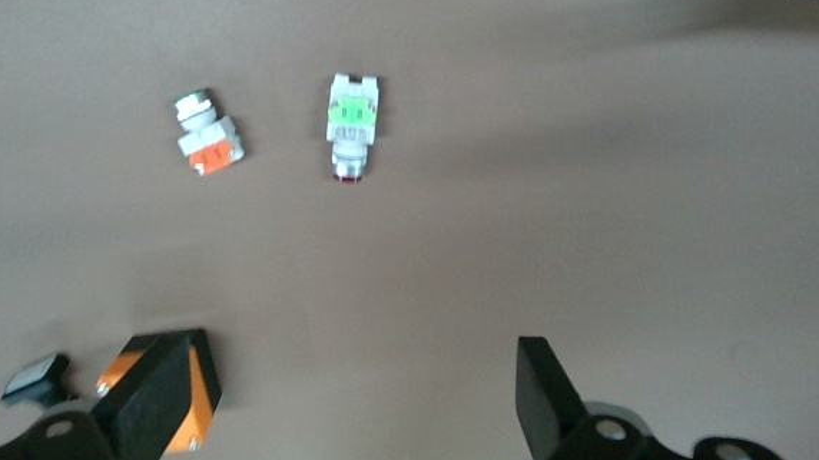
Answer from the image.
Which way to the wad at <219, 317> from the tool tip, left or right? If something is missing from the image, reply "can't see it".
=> can't see it
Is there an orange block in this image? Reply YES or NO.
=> YES
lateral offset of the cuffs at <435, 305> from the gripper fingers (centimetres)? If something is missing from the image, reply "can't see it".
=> can't see it
